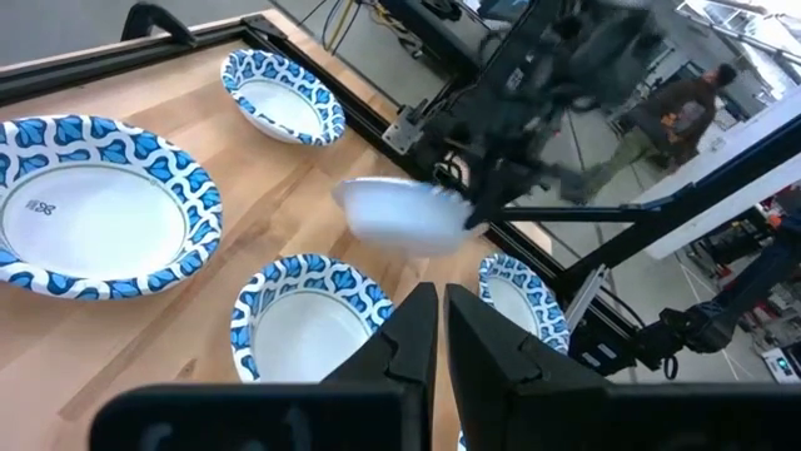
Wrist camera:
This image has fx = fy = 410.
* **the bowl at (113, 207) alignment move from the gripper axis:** left: 0.30 m, down: 0.06 m
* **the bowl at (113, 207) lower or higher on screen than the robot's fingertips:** higher
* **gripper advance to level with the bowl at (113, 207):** 0.28 m
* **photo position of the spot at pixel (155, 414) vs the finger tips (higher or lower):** lower
